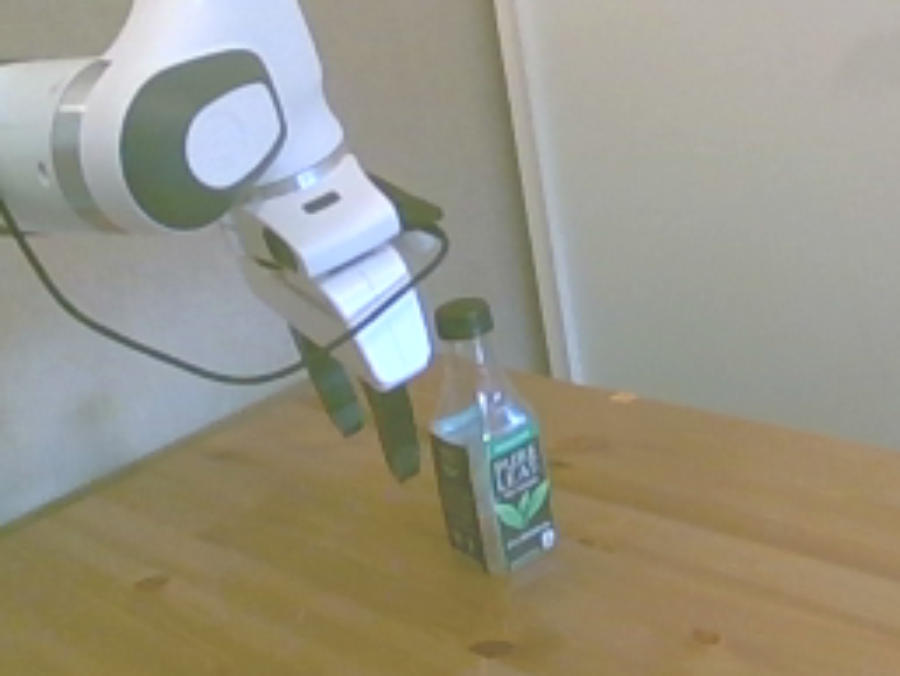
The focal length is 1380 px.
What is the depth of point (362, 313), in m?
0.771
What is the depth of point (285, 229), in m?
0.773
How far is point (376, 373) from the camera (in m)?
0.784
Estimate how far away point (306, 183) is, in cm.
79.1
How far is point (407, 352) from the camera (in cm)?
78.9
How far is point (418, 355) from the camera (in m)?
0.793
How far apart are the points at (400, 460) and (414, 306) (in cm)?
12.8
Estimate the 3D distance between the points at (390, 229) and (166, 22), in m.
0.165
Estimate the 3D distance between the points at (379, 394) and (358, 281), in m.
0.092
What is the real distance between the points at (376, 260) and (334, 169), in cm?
6.3
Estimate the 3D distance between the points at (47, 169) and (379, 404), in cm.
24.4
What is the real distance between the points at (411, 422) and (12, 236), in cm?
25.6
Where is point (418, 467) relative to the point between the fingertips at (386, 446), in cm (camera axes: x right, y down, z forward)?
2.6, 0.6, -4.0
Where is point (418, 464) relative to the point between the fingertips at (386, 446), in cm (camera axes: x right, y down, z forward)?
2.7, 0.4, -4.1
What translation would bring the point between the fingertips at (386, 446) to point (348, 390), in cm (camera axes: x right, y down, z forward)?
-2.9, -3.4, 2.0
